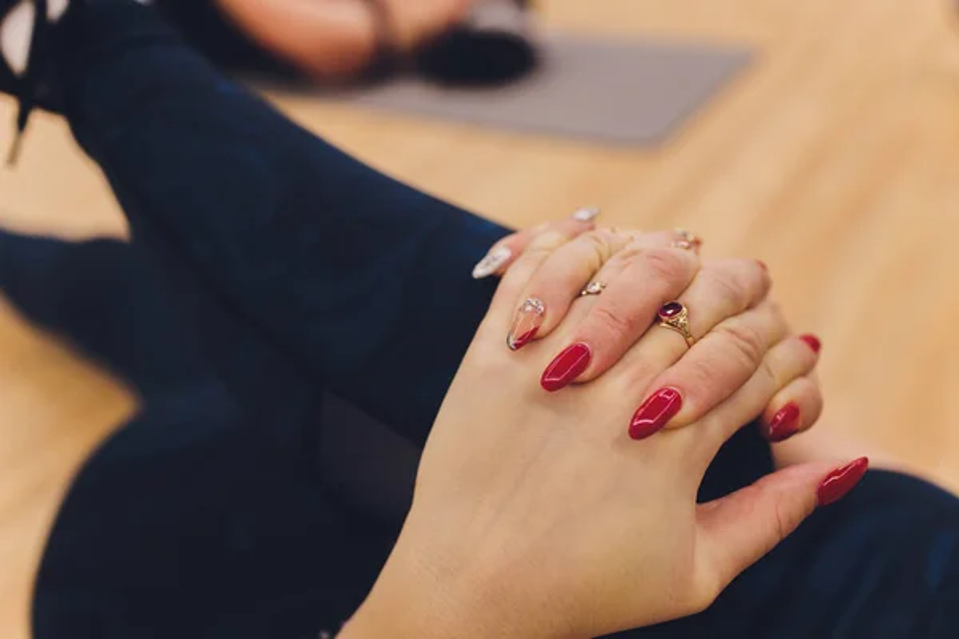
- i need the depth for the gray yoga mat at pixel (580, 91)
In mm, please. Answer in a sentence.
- The gray yoga mat at pixel (580, 91) lies at roughly 2439 millimeters from the camera.
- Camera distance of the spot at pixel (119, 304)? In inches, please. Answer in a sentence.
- The distance between the lens and the spot at pixel (119, 304) is 60.2 inches.
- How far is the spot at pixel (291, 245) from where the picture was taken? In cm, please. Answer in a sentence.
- The depth of the spot at pixel (291, 245) is 100.7 centimeters.
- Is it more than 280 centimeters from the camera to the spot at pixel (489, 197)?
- no
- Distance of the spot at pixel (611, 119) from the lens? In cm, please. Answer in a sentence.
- Relative to the camera, the spot at pixel (611, 119) sits at a depth of 228.9 centimeters.
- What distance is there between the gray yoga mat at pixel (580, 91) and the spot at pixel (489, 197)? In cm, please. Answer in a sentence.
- The gray yoga mat at pixel (580, 91) and the spot at pixel (489, 197) sit about 48.5 centimeters from each other.
